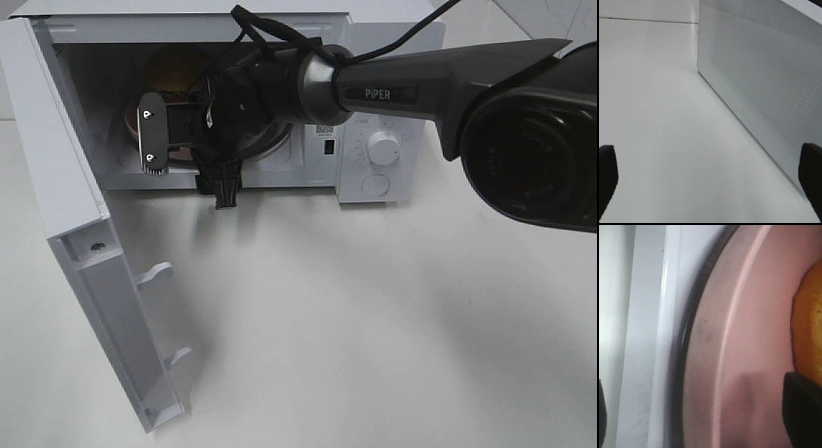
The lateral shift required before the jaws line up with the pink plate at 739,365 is 2.6 cm to the right.
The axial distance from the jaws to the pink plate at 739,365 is 3.6 cm.
